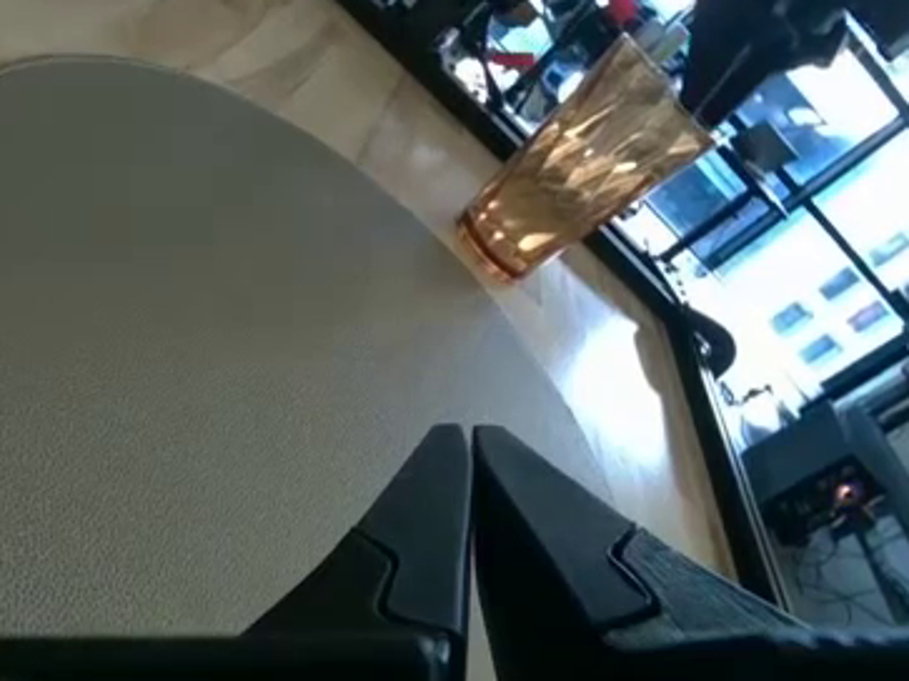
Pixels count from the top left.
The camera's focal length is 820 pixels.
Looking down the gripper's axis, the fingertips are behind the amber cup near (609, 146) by 39.8 centimetres.
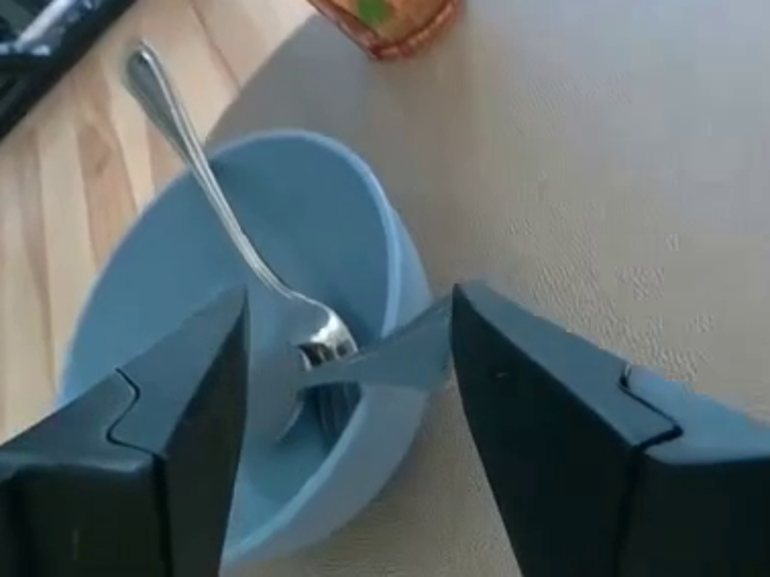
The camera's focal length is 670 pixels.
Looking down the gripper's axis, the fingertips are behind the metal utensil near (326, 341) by 12.3 centimetres.
